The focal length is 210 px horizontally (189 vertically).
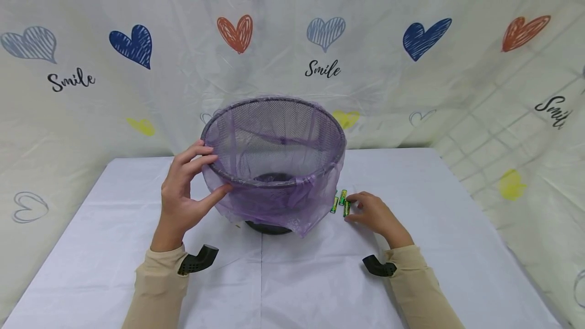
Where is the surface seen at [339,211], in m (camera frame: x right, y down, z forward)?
(0.134, 0.131, 0.539)

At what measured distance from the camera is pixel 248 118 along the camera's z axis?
0.439m

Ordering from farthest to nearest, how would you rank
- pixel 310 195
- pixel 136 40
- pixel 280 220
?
pixel 136 40 → pixel 280 220 → pixel 310 195

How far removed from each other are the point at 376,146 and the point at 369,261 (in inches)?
17.29

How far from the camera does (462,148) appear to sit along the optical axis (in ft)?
1.943

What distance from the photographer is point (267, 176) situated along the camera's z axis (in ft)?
1.880

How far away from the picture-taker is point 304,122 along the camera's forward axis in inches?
17.47

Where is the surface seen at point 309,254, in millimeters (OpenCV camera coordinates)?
(52, 220, 473)

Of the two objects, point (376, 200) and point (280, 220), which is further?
point (376, 200)

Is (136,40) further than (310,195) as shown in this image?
Yes

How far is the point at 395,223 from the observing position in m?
0.434

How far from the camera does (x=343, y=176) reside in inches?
24.68

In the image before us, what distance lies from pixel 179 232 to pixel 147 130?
0.434 m

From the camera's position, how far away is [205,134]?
0.352 m

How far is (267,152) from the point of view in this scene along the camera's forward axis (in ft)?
1.756

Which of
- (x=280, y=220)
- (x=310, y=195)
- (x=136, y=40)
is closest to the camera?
(x=310, y=195)

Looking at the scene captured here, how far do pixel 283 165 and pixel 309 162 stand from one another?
0.093 m

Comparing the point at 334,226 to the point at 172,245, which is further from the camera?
the point at 334,226

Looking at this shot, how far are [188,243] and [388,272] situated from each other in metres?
0.428

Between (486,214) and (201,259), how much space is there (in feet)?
2.166

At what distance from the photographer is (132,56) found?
0.444 metres

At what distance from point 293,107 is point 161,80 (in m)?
0.321

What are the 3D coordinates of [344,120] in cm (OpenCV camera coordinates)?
(17.3, -14.5, 63.3)
